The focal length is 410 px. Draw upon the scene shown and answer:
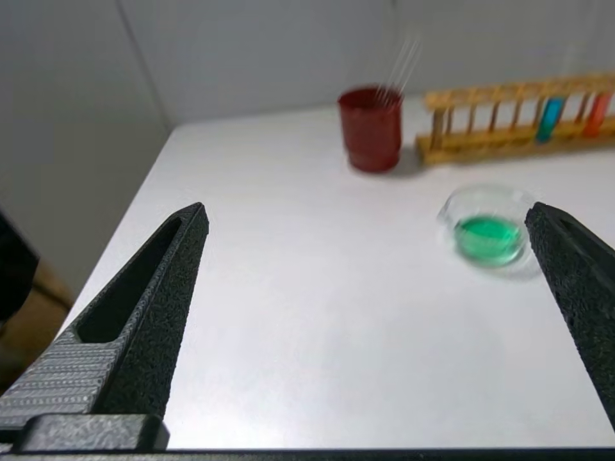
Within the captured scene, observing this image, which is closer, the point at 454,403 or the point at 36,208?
the point at 454,403

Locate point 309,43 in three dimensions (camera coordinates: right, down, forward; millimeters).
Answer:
(4, -293, 643)

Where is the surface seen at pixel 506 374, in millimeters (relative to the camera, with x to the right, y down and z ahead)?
(150, 109, 300)

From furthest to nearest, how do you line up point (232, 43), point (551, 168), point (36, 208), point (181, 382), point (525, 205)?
point (36, 208)
point (232, 43)
point (551, 168)
point (525, 205)
point (181, 382)

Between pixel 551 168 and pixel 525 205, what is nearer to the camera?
pixel 525 205

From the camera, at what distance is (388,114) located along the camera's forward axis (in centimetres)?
47.4

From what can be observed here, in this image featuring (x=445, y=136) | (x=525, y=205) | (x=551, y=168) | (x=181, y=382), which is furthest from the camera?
(x=445, y=136)

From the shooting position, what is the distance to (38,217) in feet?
3.001

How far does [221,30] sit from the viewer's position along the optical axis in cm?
63.8

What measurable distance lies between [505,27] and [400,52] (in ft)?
0.530

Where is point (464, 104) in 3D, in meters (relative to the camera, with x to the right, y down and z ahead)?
(0.184, -0.147, 0.466)

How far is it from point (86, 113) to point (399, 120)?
21.85 inches

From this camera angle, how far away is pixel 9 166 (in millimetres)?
827

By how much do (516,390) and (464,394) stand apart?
1.47 inches

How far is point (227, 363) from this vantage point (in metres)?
0.351

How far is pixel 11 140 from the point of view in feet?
2.579

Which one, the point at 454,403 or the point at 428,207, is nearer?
the point at 454,403

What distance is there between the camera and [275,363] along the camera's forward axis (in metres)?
0.343

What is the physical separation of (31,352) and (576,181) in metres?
1.686

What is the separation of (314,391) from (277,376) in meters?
0.034

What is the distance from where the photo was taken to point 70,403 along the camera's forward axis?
67 mm

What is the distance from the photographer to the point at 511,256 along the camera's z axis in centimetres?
38.6

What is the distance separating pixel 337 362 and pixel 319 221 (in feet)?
0.603
